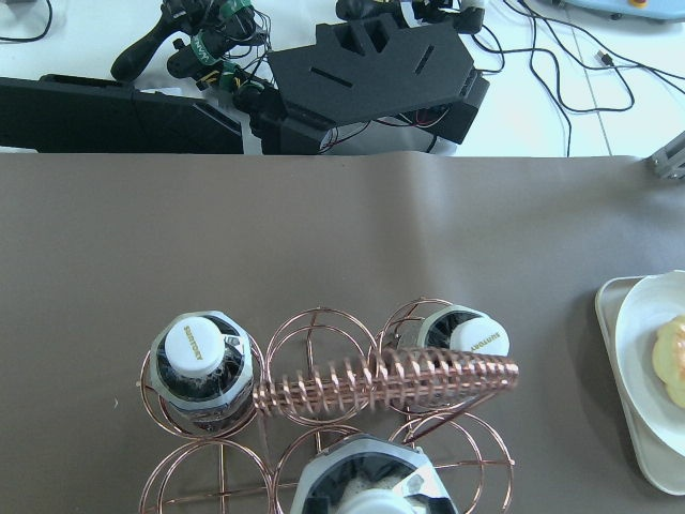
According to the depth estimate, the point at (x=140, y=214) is 50.7 centimeters from the camera.
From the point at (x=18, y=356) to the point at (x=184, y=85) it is 39.6 centimeters.
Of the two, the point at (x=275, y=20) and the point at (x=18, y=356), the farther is the point at (x=275, y=20).
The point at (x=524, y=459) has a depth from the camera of 47.4 centimeters.
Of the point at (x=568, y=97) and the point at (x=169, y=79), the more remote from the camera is the point at (x=568, y=97).
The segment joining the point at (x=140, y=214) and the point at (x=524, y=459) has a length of 44.9 centimeters.
